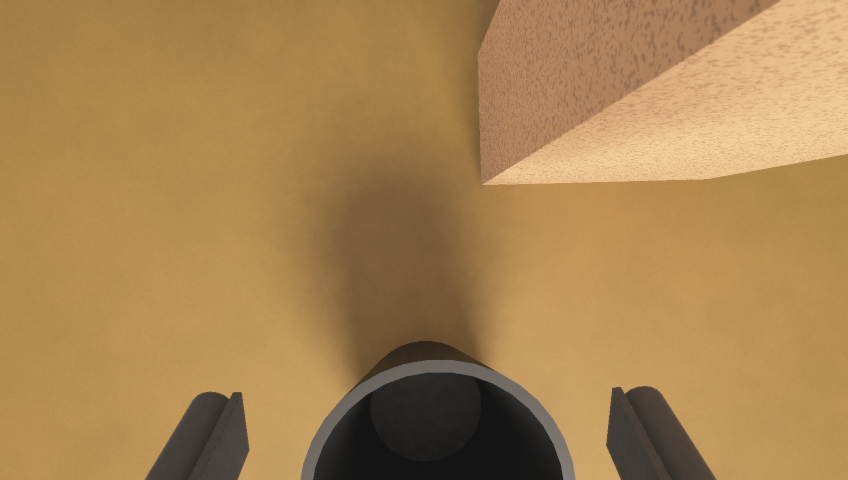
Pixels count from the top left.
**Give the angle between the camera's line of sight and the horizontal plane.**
roughly 88 degrees

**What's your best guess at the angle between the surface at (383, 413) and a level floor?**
roughly 0 degrees

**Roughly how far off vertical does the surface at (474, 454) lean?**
roughly 7 degrees

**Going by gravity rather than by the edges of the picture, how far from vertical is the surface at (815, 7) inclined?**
roughly 0 degrees

